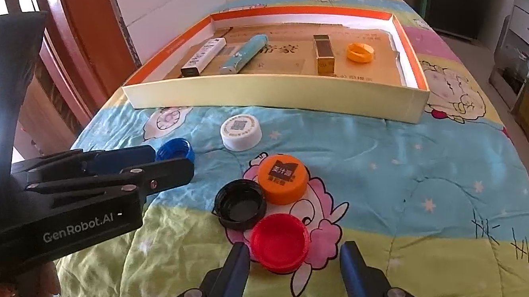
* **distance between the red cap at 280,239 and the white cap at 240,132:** 3.3 inches
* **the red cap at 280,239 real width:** 1.2 inches
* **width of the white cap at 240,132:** 1.1 inches
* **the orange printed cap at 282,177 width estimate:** 1.2 inches
